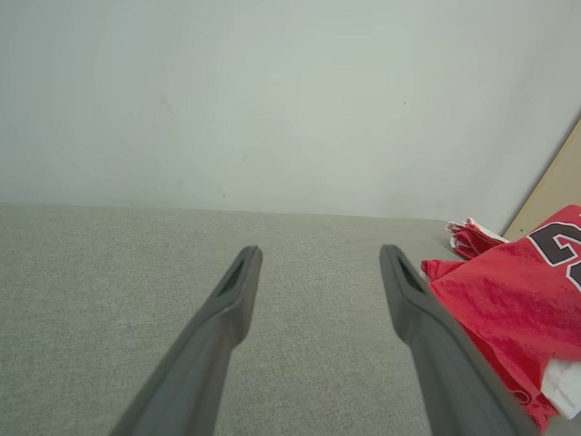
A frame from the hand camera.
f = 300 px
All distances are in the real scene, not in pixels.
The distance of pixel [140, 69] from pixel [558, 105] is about 1307 mm.
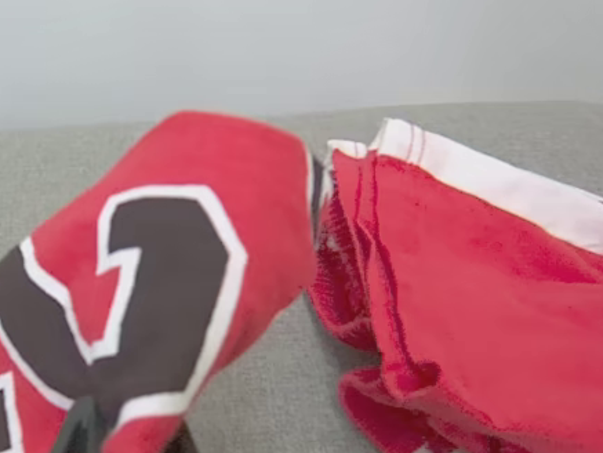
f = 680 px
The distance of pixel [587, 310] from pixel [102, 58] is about 484 mm.
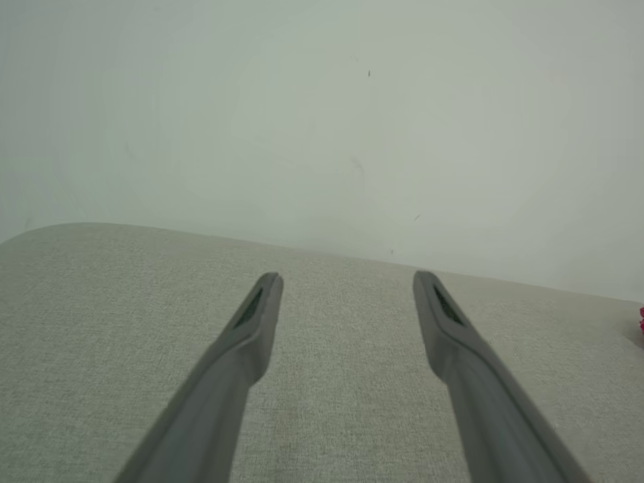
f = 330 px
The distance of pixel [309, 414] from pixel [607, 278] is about 991 mm.
